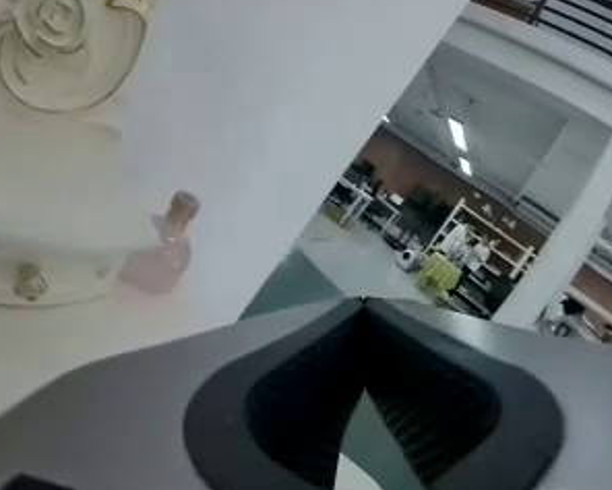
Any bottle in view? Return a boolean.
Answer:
True
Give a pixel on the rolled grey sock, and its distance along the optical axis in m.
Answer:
Not in the image.
